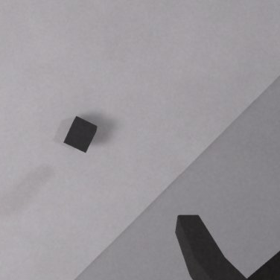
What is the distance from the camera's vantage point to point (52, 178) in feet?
0.814

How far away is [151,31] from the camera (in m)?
0.224

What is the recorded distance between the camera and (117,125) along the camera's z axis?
24.1 cm

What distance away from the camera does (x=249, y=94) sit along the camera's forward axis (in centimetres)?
24.6

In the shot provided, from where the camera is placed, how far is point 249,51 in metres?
0.237

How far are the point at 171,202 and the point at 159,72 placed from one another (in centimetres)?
12.0

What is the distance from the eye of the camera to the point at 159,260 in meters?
0.286

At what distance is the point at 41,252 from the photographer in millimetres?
268

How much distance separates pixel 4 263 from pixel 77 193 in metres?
0.113

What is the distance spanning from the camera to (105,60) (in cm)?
22.6

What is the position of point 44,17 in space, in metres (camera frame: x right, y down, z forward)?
(-0.073, -0.094, 0.213)

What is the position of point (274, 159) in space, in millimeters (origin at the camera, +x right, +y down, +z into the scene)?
(117, 18, 267)

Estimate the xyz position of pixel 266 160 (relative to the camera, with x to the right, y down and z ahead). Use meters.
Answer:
(0.110, 0.019, 0.267)

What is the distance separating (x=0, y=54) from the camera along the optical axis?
21.5 centimetres

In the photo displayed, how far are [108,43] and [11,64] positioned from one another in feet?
0.262
